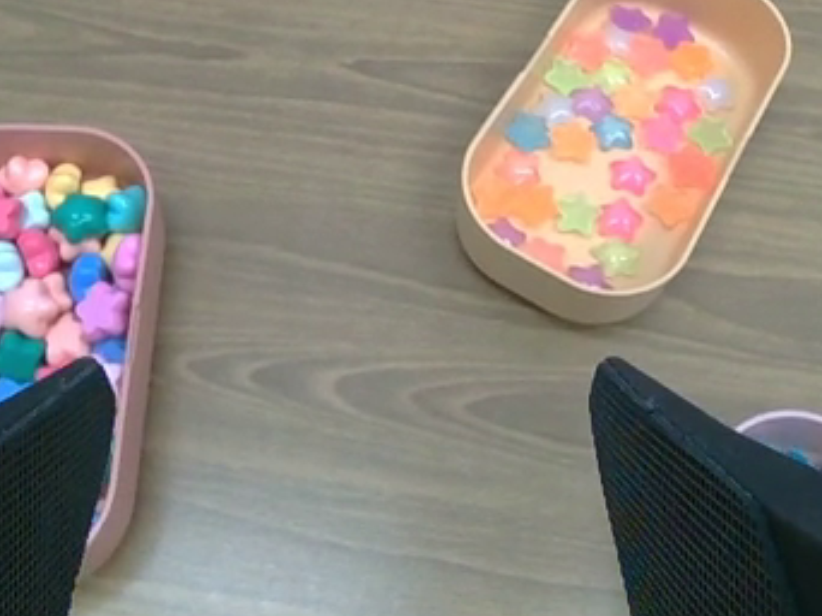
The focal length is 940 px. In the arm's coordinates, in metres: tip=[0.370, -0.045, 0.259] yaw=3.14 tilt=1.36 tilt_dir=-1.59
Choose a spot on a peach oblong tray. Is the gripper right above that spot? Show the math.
Peach oblong tray: at (597, 169)
Where the gripper would land: (336, 602)
Error right in the image ~ 0.120 m
Error up in the image ~ 0.194 m
Image right, in the arm's axes = (cos(yaw), sin(yaw)) = (cos(3.14), sin(3.14)) = (-1.000, 0.002)
Image up, in the arm's axes = (-sin(yaw), cos(yaw)) = (-0.002, -1.000)
Move = error right * image right + error up * image up = 0.120 * (-1.000, 0.002) + 0.194 * (-0.002, -1.000) = (-0.120, -0.194) m
New position = tip + move = (0.370, -0.045) + (-0.120, -0.194) = (0.250, -0.239) m
Distance to move = sqrt((-0.120)**2 + (-0.194)**2) = 0.228 m
Lined up (within 0.02 m)? 0.228 >= 0.02, so no
